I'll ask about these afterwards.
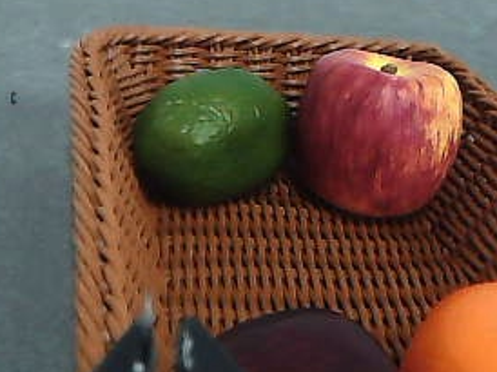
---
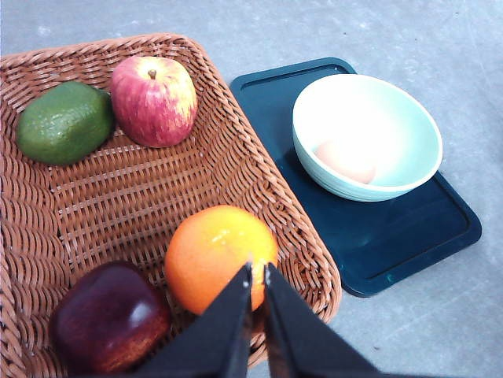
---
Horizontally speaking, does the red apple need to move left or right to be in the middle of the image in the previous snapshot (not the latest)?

left

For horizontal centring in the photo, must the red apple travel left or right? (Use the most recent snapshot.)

right

